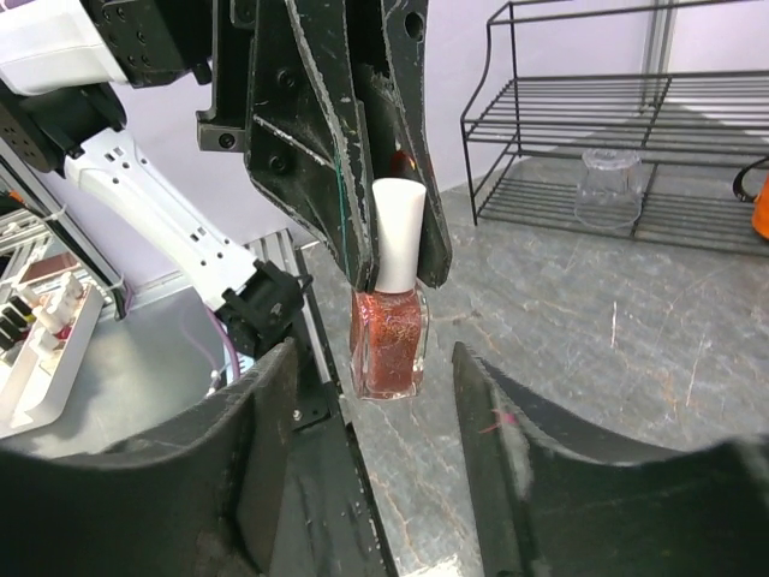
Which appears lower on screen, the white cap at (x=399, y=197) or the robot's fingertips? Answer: the robot's fingertips
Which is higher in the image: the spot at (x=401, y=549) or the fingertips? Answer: the fingertips
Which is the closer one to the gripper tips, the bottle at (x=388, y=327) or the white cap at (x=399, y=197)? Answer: bottle
